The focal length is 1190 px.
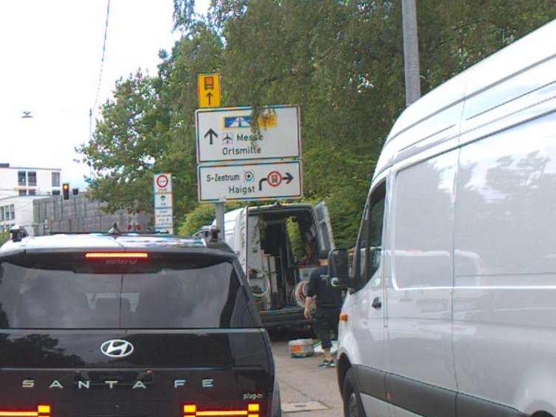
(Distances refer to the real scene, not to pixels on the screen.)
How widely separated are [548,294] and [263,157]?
17.5m

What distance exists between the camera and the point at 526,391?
239 inches

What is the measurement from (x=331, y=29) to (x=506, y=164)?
1438 centimetres

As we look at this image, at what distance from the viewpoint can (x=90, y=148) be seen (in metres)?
62.2

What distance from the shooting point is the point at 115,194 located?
213 ft

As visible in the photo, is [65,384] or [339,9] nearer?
[65,384]

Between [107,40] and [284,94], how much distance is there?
154 inches

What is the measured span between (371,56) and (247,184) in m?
4.02

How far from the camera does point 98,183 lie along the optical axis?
211 feet

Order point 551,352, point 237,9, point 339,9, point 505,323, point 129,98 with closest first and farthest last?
point 551,352 → point 505,323 → point 339,9 → point 237,9 → point 129,98

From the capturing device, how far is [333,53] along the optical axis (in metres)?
20.1

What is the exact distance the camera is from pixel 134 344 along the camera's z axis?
5.82 m

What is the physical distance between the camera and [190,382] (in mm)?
5938

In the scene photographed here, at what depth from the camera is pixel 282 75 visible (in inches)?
1022

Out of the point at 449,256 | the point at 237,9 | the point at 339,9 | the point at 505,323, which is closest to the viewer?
the point at 505,323

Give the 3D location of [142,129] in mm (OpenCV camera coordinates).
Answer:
(-7121, -3991, 62405)

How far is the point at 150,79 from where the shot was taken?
65440 mm

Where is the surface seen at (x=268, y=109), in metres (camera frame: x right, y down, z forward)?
(-0.19, -1.83, 23.18)

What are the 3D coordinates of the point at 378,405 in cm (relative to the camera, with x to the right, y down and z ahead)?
(76, 144, 921)

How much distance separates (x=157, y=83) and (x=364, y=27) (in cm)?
4438

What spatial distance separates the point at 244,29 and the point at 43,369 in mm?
20804

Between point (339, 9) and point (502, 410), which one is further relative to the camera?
point (339, 9)

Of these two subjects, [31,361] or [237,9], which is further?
[237,9]
